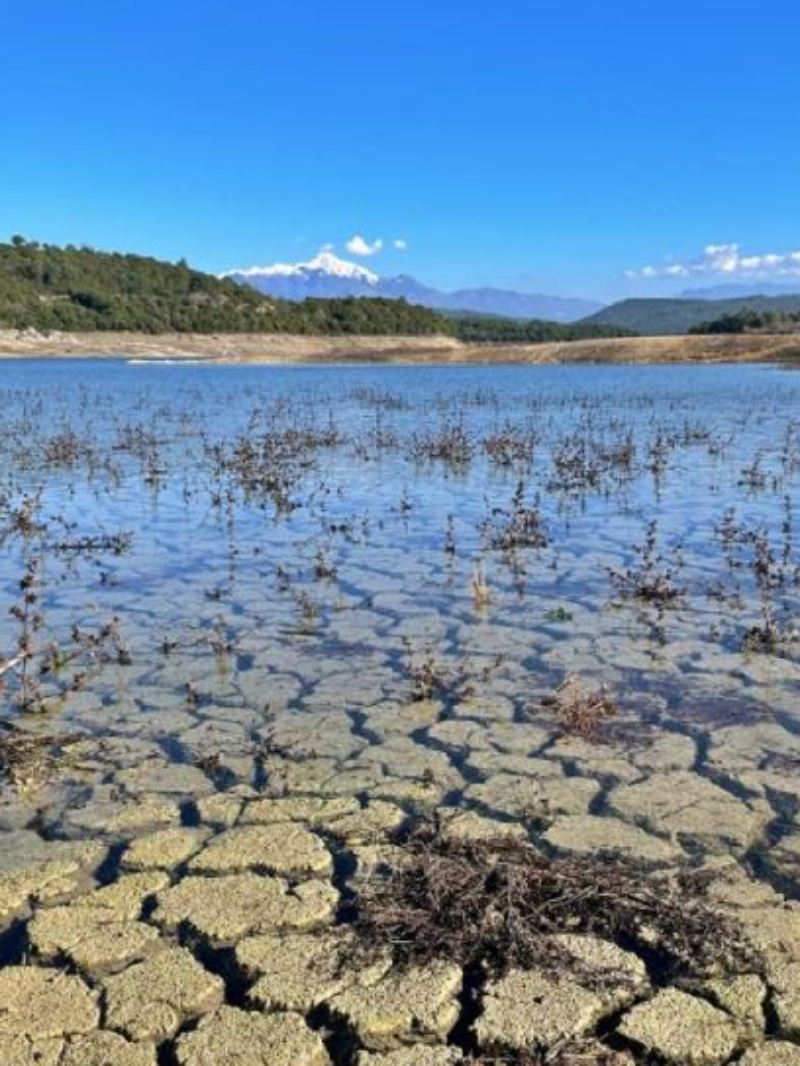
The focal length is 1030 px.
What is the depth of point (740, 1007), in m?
4.23
